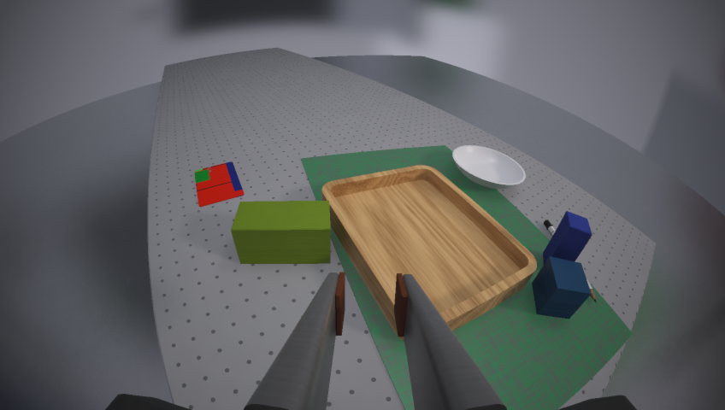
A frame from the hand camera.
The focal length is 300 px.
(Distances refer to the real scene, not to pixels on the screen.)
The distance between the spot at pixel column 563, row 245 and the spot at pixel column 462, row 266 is 101 mm.
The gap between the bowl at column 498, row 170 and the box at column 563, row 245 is 95 mm.
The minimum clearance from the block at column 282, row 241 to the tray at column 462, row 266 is 6 mm.
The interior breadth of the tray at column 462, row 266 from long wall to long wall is 124 mm.
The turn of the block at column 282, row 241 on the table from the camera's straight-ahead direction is 80°.
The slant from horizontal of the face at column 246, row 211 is 0°.
